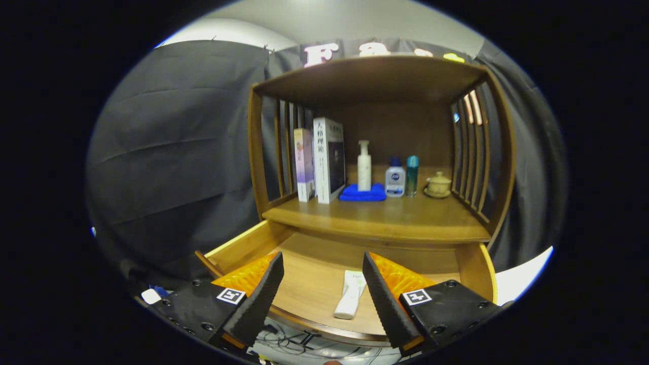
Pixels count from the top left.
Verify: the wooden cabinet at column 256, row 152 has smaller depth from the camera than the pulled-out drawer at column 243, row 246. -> No.
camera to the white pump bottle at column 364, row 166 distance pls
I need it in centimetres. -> Roughly 52.7 cm.
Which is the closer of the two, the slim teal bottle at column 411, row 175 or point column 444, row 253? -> Point column 444, row 253.
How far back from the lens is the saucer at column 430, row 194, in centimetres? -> Roughly 46.3 cm.
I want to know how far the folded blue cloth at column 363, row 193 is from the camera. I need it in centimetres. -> Roughly 49.1 cm.
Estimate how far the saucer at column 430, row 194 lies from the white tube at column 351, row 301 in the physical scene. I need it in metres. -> Roughly 0.425 m.
